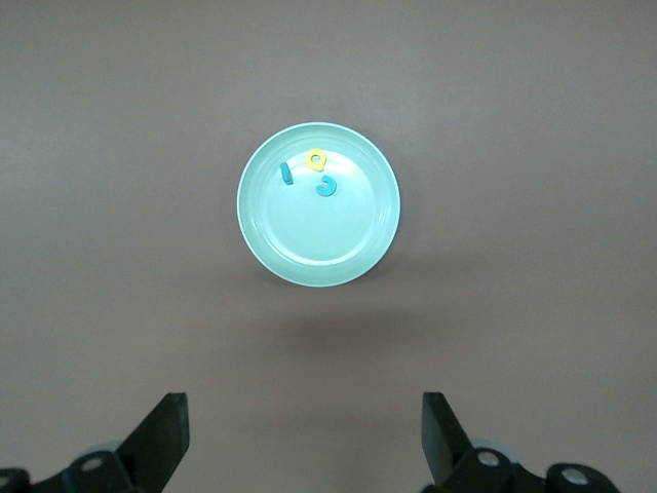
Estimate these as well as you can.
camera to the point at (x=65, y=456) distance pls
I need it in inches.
I'd estimate 23.0 inches.
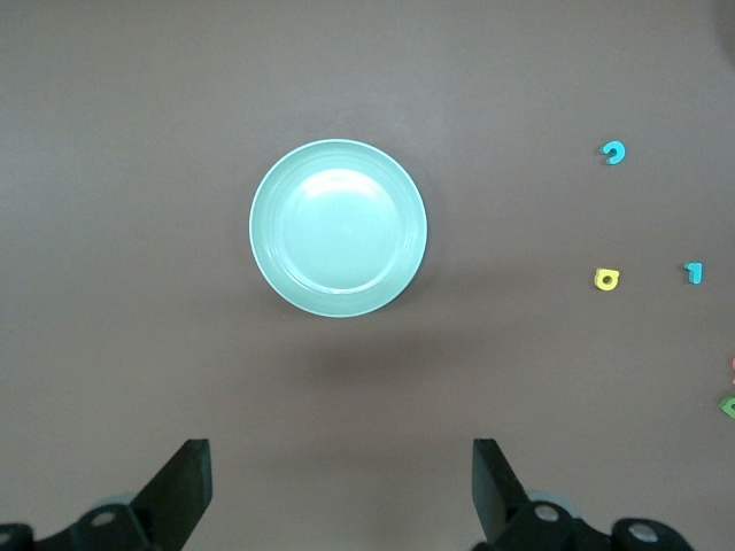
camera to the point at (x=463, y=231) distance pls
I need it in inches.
I'd estimate 20.5 inches.
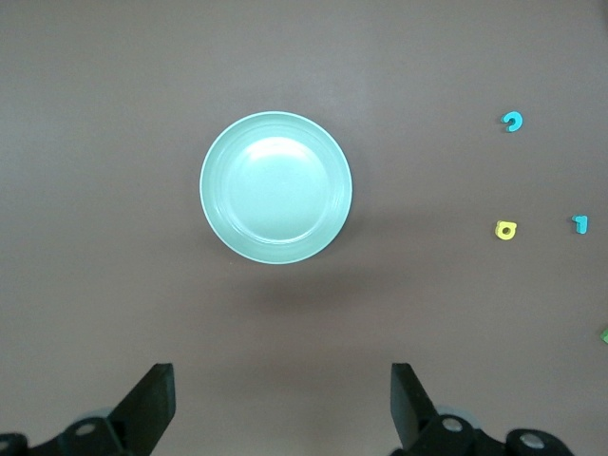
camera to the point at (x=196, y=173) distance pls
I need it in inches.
I'd estimate 19.6 inches.
